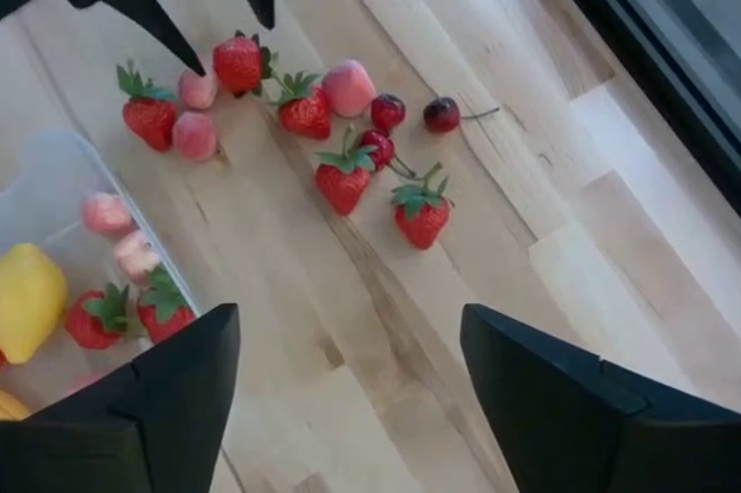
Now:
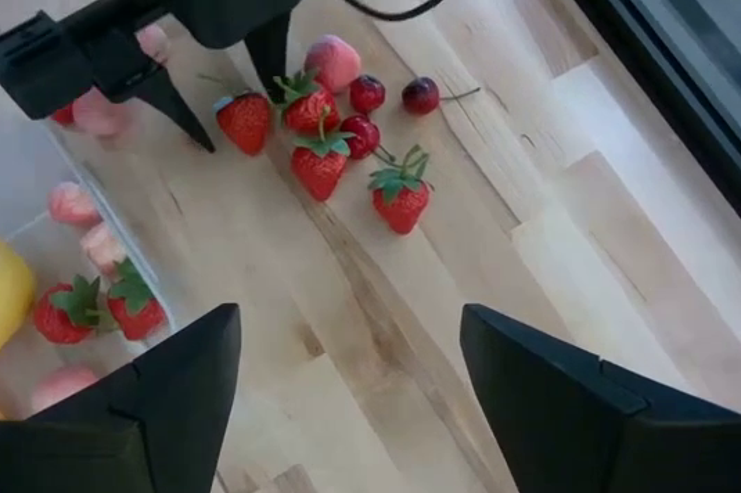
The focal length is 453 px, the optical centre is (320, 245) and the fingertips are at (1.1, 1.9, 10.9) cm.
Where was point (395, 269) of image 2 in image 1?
[414, 282]
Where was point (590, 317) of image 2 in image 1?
[606, 331]
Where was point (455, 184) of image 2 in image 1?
[474, 201]
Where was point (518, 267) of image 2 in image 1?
[535, 283]
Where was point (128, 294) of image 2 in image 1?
[158, 302]
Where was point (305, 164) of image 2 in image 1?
[329, 179]
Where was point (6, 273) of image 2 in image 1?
[40, 279]
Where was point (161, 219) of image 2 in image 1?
[188, 230]
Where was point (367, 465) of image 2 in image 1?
[385, 475]
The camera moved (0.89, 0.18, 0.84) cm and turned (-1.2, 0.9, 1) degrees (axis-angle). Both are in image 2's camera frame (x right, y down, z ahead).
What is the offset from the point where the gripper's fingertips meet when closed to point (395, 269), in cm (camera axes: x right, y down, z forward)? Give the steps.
Same point in image 1: (414, 282)
Lens distortion: small
Without the rotation = (414, 282) rotated by (1.2, -0.9, -1) degrees = (407, 271)
Shift in x = 407 - 395 = 12 px
Pixels from centre = 407 - 320 = 87 px
Depth = (focal length * move right - pixels from centre * move ahead) / shift = (453 * 0.89 - 87 * 0.84) / 12 = (403.17 - 73.08) / 12 = 330.09 / 12 = 27.5 cm
Right of the camera = (x - centre x) * depth / focal length = (395 - 320) * 27.5 / 453 = 4.6 cm
Down from the camera = (y - centre y) * depth / focal length = (269 - 245) * 27.5 / 453 = 1.5 cm
Offset = (right, down, depth) - fingertips = (4.6, 1.5, 27.5) - (1.1, 1.9, 10.9) = (3.5, -0.4, 16.6) cm
Between the fingers? no
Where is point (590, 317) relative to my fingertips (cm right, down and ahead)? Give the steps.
Same point in image 1: (606, 331)
Lens distortion: small
Without the rotation = (606, 331) rotated by (1.2, -0.9, -1) degrees = (596, 316)
Shift in x = 596 - 590 = 6 px, too small to triangulate
Estimated depth: about 27.2 cm
Right of the camera: about 16.4 cm
Down from the camera: about 4.4 cm
Offset = (right, down, depth) - fingertips = (16.4, 4.4, 27.2) - (1.1, 1.9, 10.9) = (15.3, 2.5, 16.3) cm
Between the fingers? no
